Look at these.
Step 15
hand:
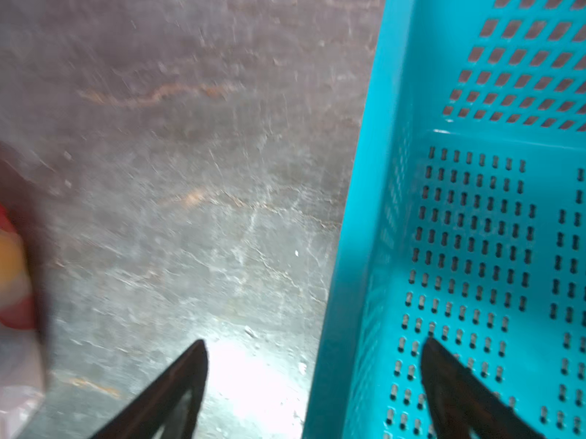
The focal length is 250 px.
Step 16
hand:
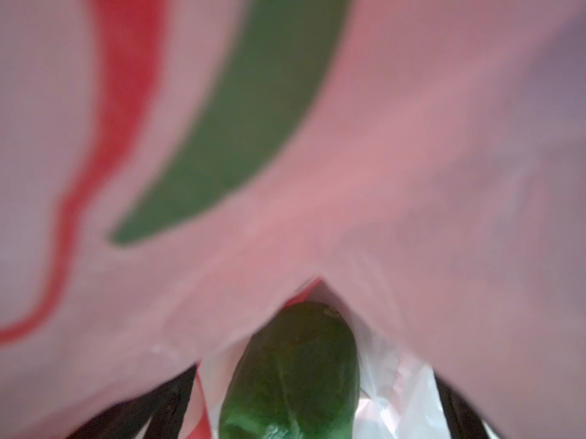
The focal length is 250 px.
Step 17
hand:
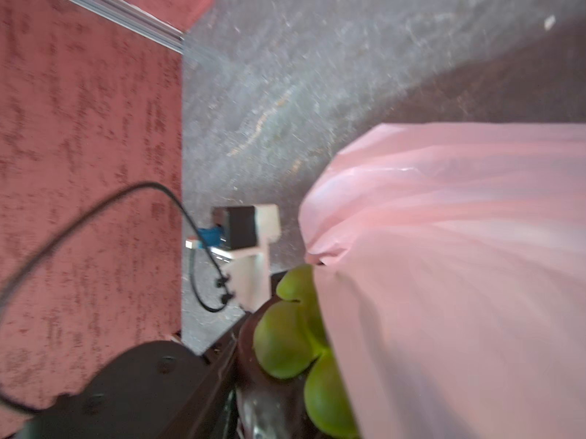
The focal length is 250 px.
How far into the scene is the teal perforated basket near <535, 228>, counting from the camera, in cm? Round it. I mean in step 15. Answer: ~16 centimeters.
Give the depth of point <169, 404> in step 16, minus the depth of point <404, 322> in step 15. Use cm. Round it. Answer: -9 centimeters.
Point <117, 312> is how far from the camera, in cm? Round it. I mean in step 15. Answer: ~24 centimeters.
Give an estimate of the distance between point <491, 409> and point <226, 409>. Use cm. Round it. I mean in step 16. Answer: ~10 centimeters.
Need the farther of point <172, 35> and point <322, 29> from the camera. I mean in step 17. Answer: Point <172, 35>.
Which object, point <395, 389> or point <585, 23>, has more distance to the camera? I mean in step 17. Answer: Point <585, 23>.
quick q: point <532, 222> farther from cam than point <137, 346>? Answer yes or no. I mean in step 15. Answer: No.
